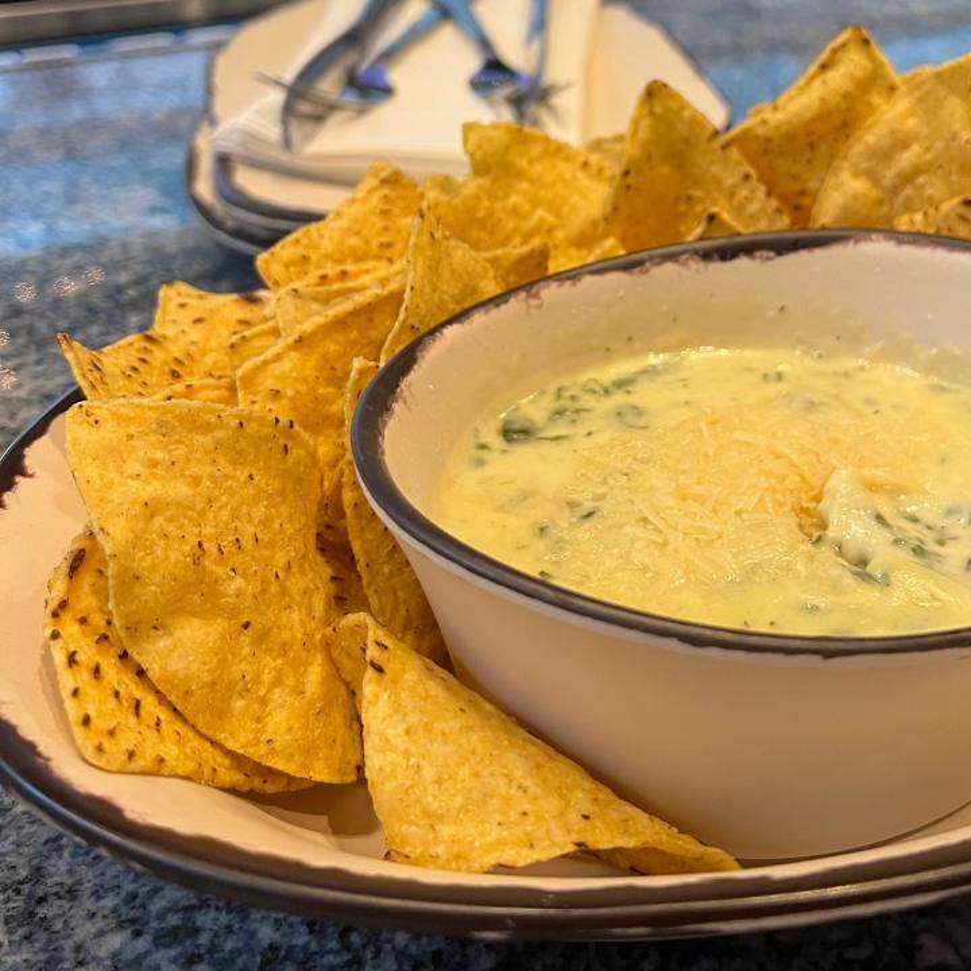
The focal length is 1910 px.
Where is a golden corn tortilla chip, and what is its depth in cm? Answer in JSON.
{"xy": [219, 573], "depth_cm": 32.2}
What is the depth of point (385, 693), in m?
0.30
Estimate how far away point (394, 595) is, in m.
0.34
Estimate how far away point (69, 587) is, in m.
0.32
